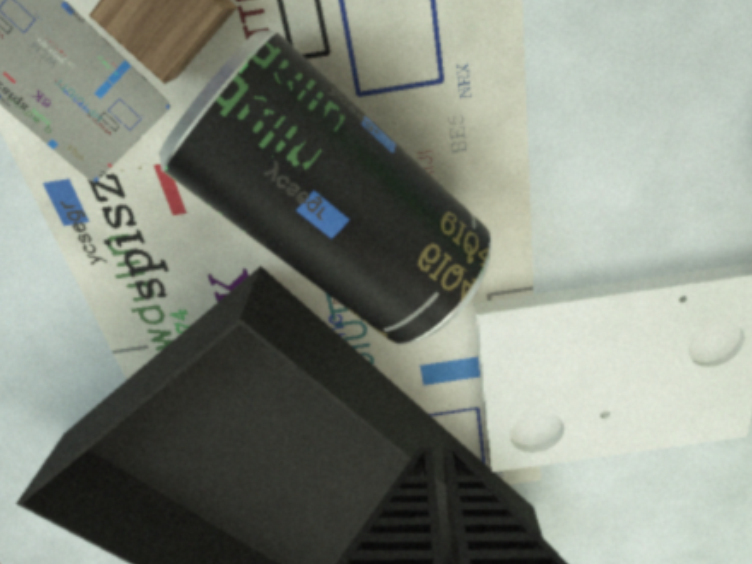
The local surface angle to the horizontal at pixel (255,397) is 0°.
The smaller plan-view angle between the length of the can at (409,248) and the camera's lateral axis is 42°.
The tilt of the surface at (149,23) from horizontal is 0°.
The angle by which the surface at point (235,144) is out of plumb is 85°.
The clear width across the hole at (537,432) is 1.3 inches.
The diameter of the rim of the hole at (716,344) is 1.2 inches.
